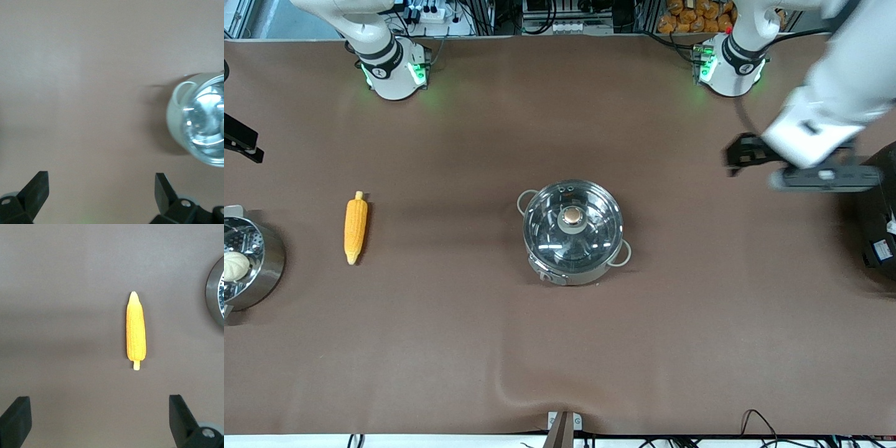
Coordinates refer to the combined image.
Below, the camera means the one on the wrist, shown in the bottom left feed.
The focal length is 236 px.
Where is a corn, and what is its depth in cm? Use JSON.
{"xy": [136, 330], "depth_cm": 60.6}
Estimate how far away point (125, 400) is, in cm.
67.4
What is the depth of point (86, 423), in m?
0.685
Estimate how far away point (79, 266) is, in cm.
62.3
